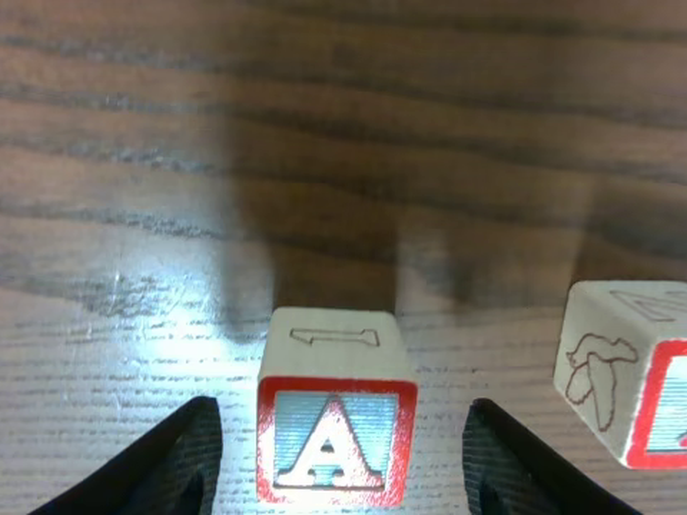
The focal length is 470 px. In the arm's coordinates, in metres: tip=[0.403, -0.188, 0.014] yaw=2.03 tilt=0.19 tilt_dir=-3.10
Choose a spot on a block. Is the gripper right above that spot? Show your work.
Block: at (335, 429)
Where the gripper would land: (333, 422)
Error right in the image ≈ 0.000 m
Error up in the image ≈ 0.005 m
Image right, in the arm's axes = (cos(yaw), sin(yaw)) = (cos(2.03), sin(2.03)) = (-0.443, 0.896)
Image up, in the arm's axes = (-sin(yaw), cos(yaw)) = (-0.896, -0.443)
Move = error right * image right + error up * image up = 0.000 * (-0.443, 0.896) + 0.005 * (-0.896, -0.443) = (-0.004, -0.002) m
Target = tip + move = (0.403, -0.188) + (-0.004, -0.002) = (0.399, -0.190) m
Length of the move = sqrt((-0.004)^2 + (-0.002)^2) = 0.004 m
Lined up (within 0.02 m)? 0.004 < 0.02, so yes
